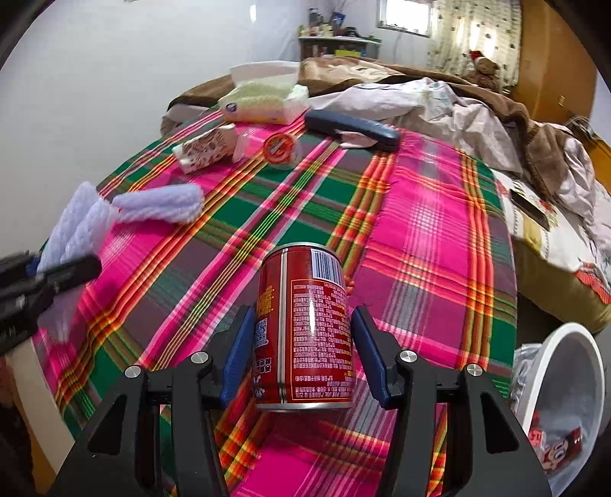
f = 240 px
> Tell me the distance from the viewpoint to the red drink can. (Unit: m) Answer in a sentence.
I'd estimate 0.097 meters.
> Find the true width of the red drink can. (Unit: m) Tell me briefly.
0.044 meters
